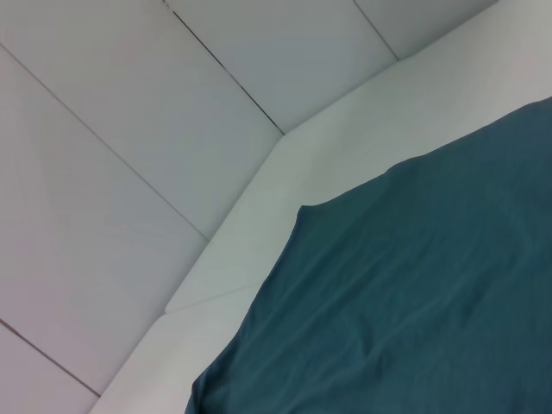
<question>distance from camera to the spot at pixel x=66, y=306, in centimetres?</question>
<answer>Around 94.1 centimetres.</answer>
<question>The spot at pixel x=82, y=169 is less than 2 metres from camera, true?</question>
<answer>Yes.</answer>
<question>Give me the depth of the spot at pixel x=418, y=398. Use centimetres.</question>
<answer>Around 38.5 centimetres.</answer>
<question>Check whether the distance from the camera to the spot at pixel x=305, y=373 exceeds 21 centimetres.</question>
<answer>Yes.</answer>
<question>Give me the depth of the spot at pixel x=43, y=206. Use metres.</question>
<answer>Around 0.957 metres.</answer>
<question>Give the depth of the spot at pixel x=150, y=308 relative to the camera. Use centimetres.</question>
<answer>Around 103.6 centimetres.</answer>
